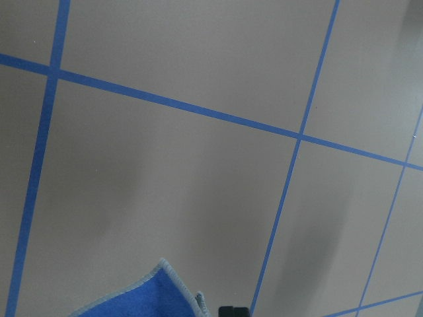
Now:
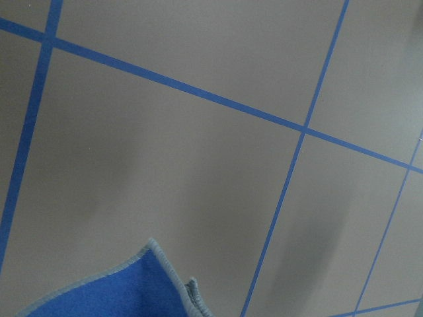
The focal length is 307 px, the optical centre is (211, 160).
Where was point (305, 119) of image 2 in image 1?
[300, 127]
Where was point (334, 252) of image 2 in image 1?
[336, 251]
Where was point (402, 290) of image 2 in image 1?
[405, 283]
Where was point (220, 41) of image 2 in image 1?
[215, 60]
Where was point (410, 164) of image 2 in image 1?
[405, 161]
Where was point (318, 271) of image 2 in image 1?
[321, 271]
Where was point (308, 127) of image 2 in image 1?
[304, 133]
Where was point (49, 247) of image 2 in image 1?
[63, 266]
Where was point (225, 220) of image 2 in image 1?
[228, 228]
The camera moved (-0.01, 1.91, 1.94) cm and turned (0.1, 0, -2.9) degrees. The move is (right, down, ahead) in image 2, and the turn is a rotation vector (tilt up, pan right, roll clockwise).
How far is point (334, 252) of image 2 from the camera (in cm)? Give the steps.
Same point in image 1: (336, 251)
Lens distortion: small
Corrected for the turn = (336, 251) rotated by (-0.1, 0, 2.9) degrees = (331, 258)
Parallax in y = 258 − 252 = 6 px, too small to triangulate
Estimated depth ≈ 66.7 cm
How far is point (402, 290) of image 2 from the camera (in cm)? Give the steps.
Same point in image 1: (405, 283)
Lens distortion: small
Corrected for the turn = (405, 283) rotated by (-0.1, 0, 2.9) degrees = (399, 293)
Parallax in x = 399 − 402 = -3 px, too small to triangulate
Estimated depth ≈ 91.5 cm
